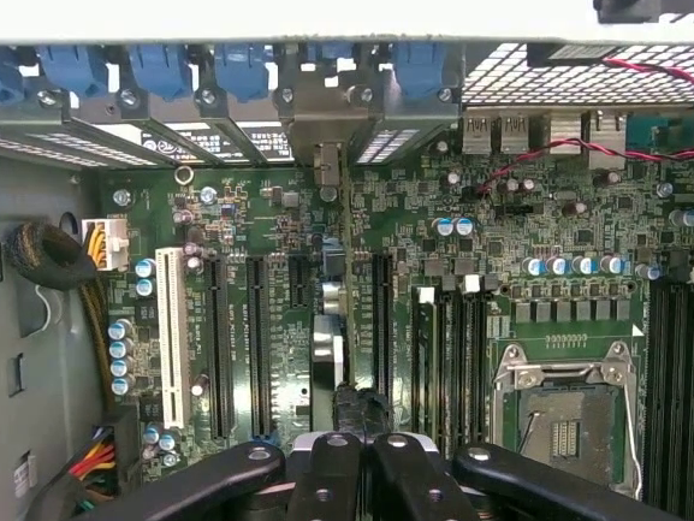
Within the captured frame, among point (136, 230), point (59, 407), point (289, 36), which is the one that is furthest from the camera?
point (136, 230)

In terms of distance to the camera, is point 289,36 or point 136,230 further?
point 136,230

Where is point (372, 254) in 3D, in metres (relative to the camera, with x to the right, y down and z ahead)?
(0.012, -0.003, 0.235)

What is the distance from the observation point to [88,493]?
19.3cm

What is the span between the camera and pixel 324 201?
23.2 cm

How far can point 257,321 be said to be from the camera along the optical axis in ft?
0.768

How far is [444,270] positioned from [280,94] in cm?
14.1

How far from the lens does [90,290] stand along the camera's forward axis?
0.714 ft

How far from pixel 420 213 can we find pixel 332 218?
44 mm

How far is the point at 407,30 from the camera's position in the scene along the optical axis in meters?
0.081

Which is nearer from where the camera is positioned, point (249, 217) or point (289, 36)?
point (289, 36)

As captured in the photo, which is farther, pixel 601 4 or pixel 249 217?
pixel 249 217

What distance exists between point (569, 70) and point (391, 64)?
0.068 meters

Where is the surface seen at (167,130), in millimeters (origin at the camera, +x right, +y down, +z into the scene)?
(-54, -39, 139)

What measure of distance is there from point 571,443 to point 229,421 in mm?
178

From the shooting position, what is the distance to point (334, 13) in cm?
8.0

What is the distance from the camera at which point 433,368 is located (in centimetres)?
24.0

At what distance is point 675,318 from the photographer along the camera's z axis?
0.245m

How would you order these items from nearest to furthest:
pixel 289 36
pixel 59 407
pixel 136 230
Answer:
pixel 289 36, pixel 59 407, pixel 136 230

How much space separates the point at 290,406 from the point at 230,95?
0.547 ft

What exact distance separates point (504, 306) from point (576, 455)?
0.089 metres

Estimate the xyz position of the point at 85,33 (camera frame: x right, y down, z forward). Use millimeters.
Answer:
(-45, -39, 79)

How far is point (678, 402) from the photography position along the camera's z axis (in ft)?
0.823
